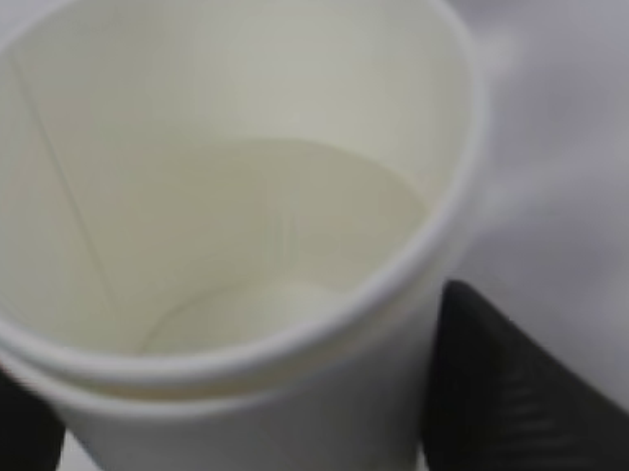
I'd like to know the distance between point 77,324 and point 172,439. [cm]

5.0 cm or so.

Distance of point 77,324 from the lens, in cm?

Around 13.0 cm.

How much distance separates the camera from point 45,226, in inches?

4.8 in or so.

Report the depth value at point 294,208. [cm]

It's about 15.2 cm away.

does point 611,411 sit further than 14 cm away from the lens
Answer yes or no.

no

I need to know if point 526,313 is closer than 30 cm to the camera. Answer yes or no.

yes

